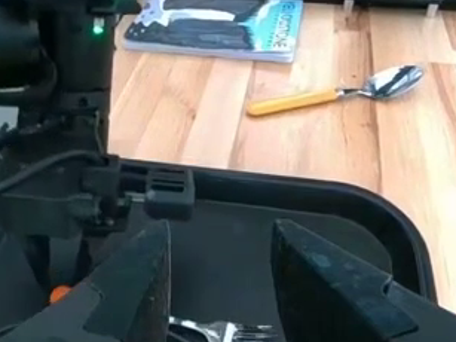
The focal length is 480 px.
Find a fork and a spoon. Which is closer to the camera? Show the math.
Fork: pixel (245, 339), depth ≈ 32.9 cm
Spoon: pixel (397, 79), depth ≈ 51.5 cm
Comparison: 32.9 < 51.5
Closer to the camera: fork
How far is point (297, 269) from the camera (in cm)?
9.3
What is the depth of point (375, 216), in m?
0.38
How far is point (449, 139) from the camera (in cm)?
46.6
